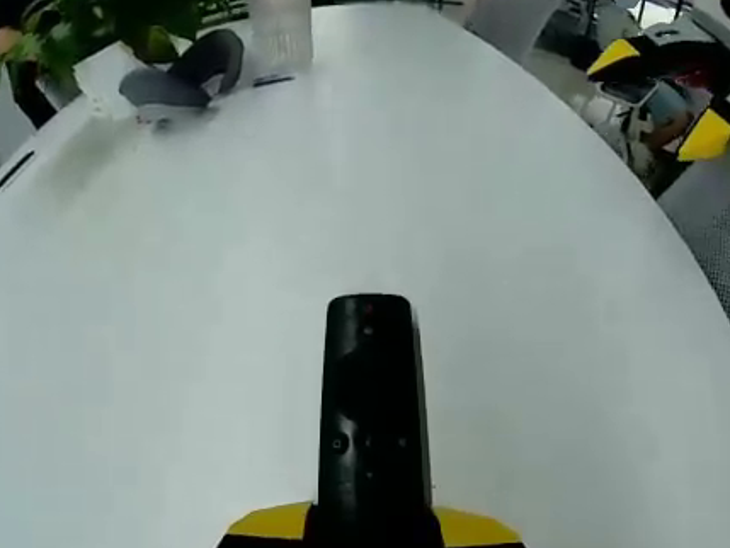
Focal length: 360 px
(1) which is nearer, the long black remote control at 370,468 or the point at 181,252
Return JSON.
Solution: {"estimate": "long black remote control at 370,468"}
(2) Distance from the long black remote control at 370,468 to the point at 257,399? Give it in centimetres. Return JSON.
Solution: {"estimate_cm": 6.4}
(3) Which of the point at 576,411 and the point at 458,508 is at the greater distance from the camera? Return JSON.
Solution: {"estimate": "point at 576,411"}
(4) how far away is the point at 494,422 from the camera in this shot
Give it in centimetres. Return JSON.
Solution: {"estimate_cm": 13.2}
